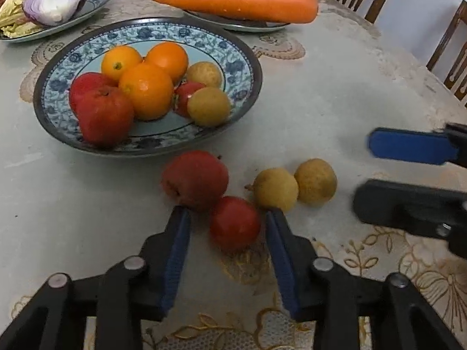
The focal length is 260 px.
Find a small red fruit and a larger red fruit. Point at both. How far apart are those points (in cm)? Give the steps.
Small red fruit: pixel (235, 228), depth ≈ 10.9 cm
Larger red fruit: pixel (194, 180), depth ≈ 11.6 cm
Offset in the image plane ≈ 2.7 cm
Depth offset = 11.6 − 10.9 = 0.7 cm
Distance = √(offset in the image plane² + depth offset²) = √(2.7² + 0.7²) = 2.8 cm
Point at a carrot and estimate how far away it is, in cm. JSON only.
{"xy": [240, 2], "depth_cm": 24.1}
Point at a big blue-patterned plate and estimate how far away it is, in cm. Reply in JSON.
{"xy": [147, 37], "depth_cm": 23.0}
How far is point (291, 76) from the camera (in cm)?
22.8
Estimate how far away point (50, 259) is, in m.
0.102
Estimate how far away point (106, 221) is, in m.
0.122
